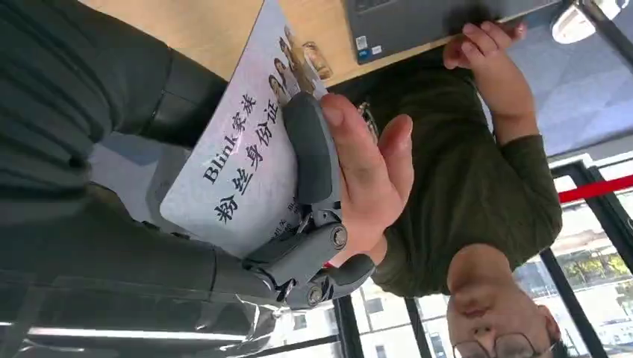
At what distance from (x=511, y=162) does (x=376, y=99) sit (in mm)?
328

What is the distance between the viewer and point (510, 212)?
61.1 cm

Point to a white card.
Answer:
(239,163)

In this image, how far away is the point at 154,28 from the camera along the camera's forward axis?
1.499ft

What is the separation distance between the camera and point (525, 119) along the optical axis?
64.0 centimetres

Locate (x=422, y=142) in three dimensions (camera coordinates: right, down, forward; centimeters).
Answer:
(22.7, -8.3, 69.6)

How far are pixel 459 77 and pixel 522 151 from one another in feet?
0.743

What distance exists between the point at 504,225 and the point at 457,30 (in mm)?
365

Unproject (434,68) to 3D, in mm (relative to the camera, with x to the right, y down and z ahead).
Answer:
(280, -270, 765)

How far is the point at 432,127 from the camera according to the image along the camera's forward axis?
702 mm

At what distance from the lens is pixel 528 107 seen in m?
0.635

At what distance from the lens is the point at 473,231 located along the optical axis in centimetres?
60.7

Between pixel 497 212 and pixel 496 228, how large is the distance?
3.1cm

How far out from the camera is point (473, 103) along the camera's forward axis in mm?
722

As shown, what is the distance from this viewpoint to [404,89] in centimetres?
75.9
